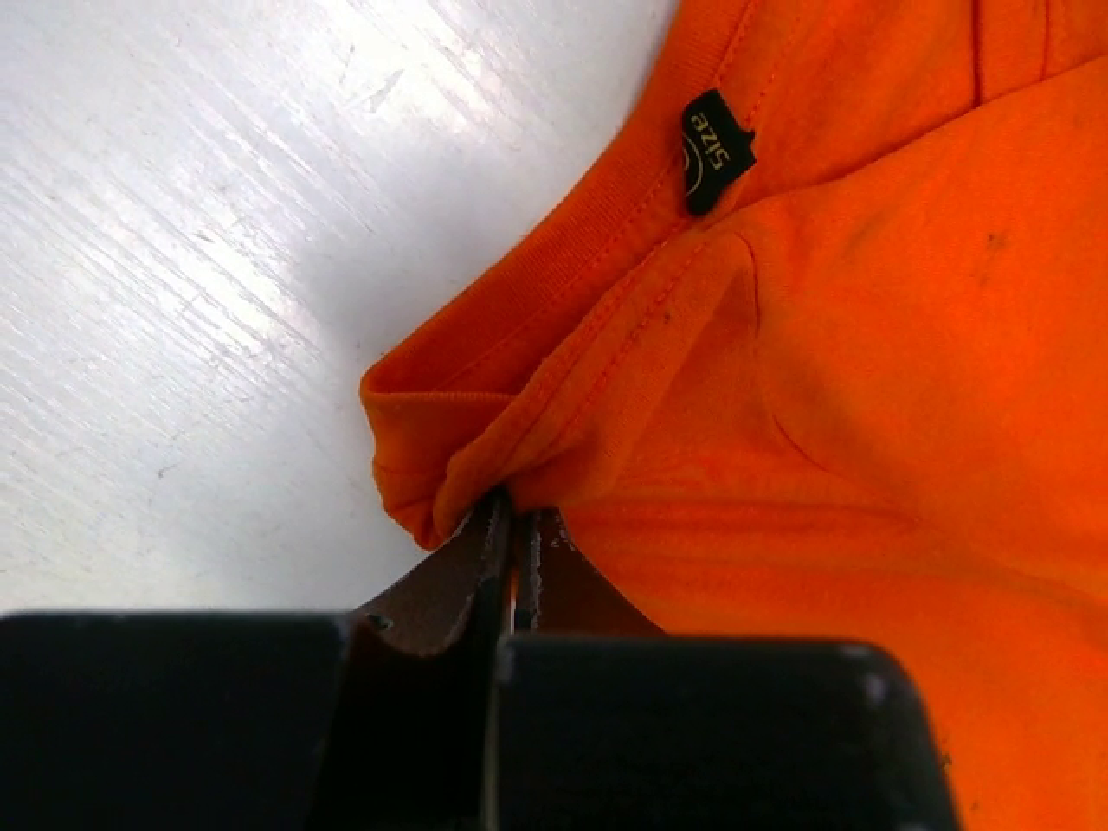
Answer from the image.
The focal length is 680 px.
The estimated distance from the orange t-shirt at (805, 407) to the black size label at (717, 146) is 0.063 m.
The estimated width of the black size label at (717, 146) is 0.013 m.
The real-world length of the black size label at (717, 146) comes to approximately 0.020 m.
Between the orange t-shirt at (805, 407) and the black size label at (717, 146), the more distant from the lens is the orange t-shirt.
